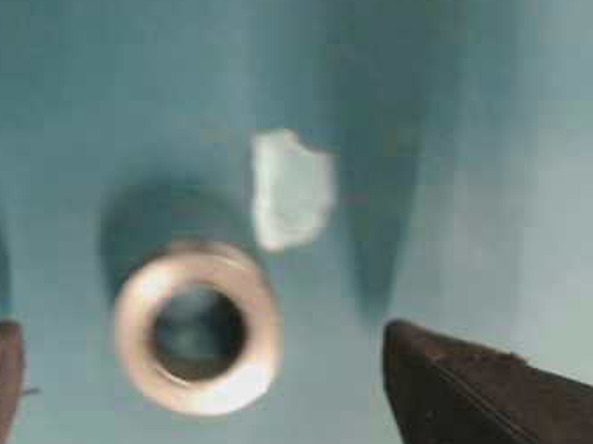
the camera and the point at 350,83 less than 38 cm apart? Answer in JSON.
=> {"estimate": true}
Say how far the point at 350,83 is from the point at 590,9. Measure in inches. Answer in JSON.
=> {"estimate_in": 1.4}
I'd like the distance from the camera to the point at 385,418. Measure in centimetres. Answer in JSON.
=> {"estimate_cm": 17.1}
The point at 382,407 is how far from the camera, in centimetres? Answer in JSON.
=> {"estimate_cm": 17.1}
